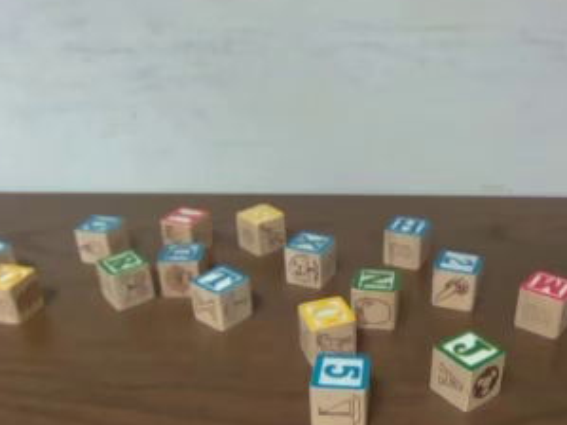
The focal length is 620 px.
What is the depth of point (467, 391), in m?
0.343
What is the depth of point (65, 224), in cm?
57.2
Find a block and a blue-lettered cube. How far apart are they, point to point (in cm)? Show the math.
Block: pixel (467, 361), depth ≈ 34.1 cm
Blue-lettered cube: pixel (310, 253), depth ≈ 45.3 cm
Gap in the image plane ≈ 11.3 cm
Depth gap = 45.3 − 34.1 = 11.2 cm
Straight-line distance = √(gap in the image plane² + depth gap²) = √(11.3² + 11.2²) = 15.9 cm
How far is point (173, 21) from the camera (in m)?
0.547
